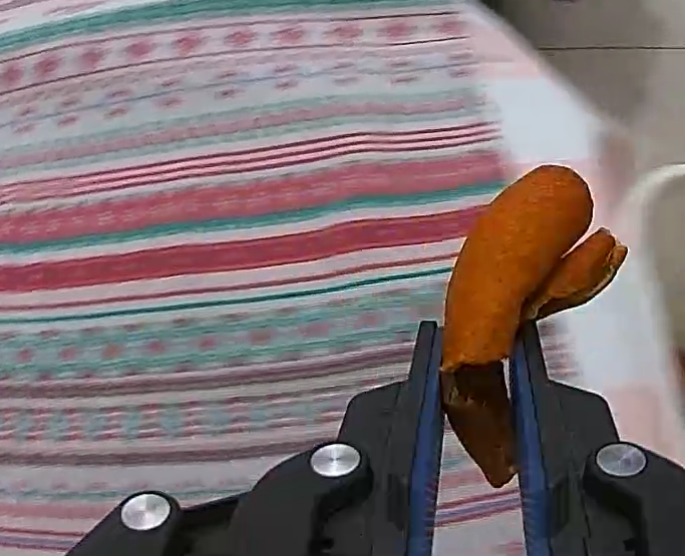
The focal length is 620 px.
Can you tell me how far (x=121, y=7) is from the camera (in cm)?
32.0

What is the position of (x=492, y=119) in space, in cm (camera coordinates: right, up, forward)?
(7.2, 7.6, 28.5)

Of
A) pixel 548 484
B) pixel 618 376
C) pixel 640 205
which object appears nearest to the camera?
pixel 548 484

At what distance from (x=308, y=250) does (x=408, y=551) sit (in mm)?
194

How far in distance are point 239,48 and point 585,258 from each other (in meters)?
0.24

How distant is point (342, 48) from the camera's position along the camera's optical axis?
0.31m

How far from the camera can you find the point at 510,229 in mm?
117

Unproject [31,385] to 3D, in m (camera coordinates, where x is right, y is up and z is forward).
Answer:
(-0.137, -0.049, 0.243)

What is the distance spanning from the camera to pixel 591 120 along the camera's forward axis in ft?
0.94

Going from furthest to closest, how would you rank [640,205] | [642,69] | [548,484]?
[642,69], [640,205], [548,484]

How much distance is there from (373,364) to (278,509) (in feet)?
0.54

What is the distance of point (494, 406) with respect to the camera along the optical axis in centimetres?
11.1

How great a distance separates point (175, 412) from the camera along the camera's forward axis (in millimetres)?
236

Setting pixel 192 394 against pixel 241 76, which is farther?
pixel 241 76

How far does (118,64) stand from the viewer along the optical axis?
12.04 inches

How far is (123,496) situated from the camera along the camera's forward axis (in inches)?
8.75

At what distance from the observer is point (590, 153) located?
0.900 ft

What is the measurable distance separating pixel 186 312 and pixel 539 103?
19.6 centimetres

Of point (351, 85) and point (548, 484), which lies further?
point (351, 85)

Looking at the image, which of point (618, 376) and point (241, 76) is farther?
point (241, 76)

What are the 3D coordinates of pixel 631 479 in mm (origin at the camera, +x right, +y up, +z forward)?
(36, -28, 72)

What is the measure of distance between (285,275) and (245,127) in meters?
0.08

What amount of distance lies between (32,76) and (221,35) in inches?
4.54
